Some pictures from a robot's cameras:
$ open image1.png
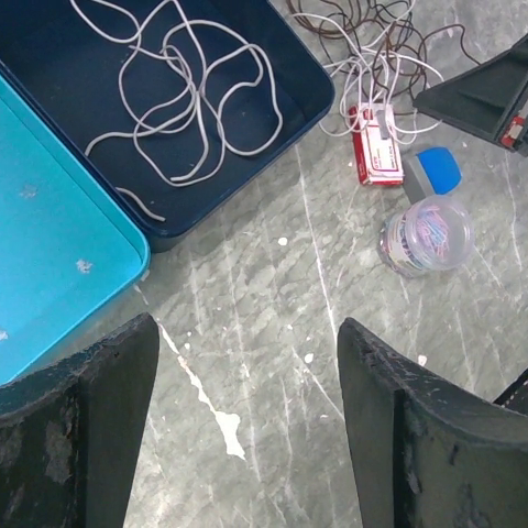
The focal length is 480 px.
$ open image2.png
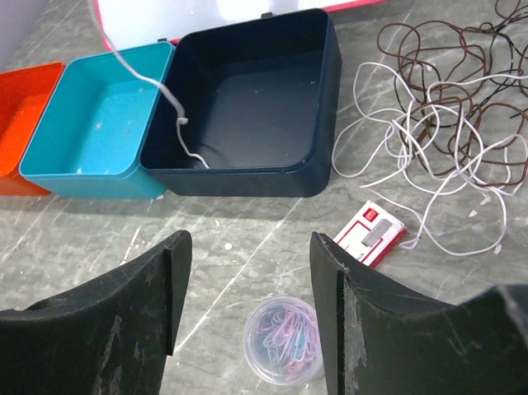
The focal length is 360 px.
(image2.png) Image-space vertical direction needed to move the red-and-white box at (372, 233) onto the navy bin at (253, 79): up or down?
Up
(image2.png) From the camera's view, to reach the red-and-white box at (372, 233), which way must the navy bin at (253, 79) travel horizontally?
Right
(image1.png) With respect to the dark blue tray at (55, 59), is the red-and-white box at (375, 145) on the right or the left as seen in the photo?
Right
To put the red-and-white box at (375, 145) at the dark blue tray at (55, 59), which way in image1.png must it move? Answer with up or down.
Up
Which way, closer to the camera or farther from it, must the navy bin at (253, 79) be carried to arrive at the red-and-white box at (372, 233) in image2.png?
Closer
